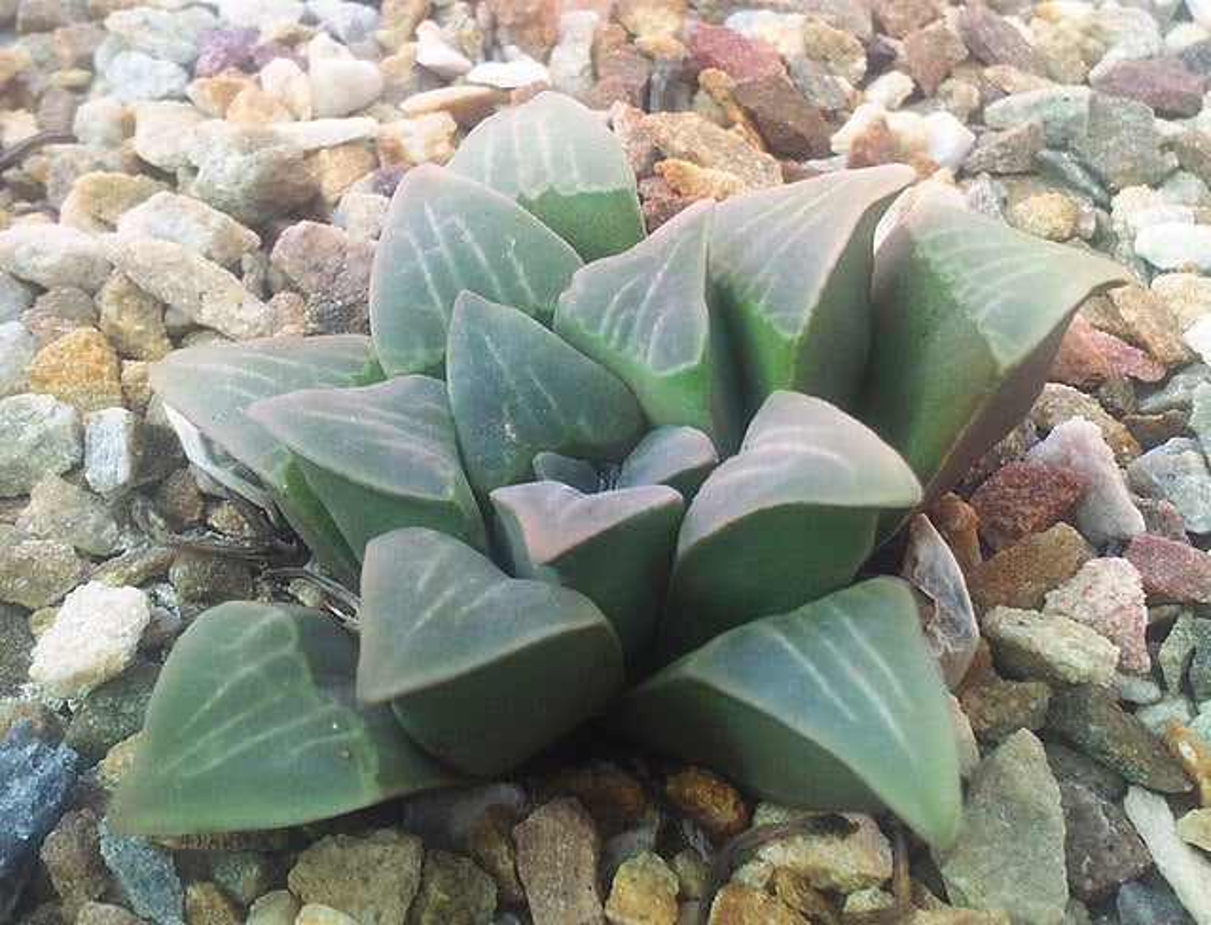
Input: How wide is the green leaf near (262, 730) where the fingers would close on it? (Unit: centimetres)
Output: 1.7 centimetres
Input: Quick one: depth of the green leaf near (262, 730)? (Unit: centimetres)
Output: 12.4 centimetres
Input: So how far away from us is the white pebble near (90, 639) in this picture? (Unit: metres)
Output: 0.144 metres
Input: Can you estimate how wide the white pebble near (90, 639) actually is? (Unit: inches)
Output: 0.3 inches
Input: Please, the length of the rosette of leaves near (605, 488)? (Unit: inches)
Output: 2.9 inches
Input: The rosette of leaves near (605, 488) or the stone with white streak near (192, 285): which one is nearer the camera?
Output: the rosette of leaves
